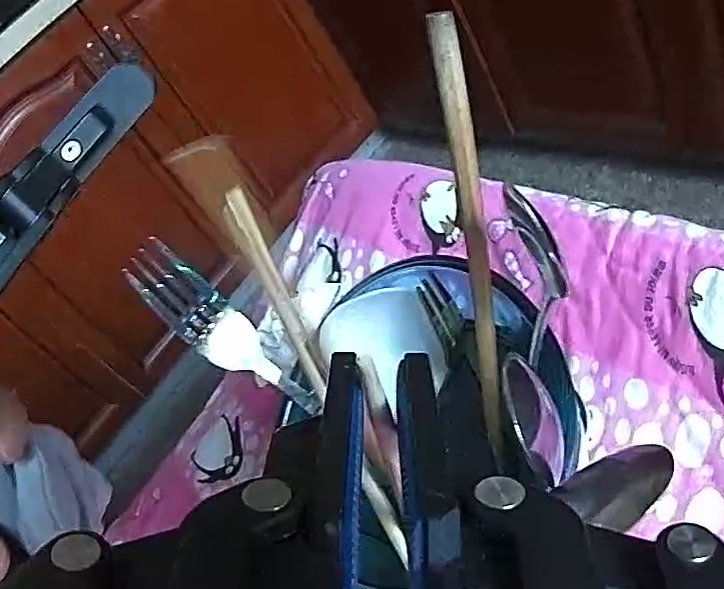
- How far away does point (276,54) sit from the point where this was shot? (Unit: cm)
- about 122.7 cm
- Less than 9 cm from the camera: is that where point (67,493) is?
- no
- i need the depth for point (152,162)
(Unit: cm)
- about 111.5 cm
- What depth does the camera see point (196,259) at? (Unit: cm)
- about 124.5 cm
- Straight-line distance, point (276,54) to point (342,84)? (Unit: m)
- about 0.198 m
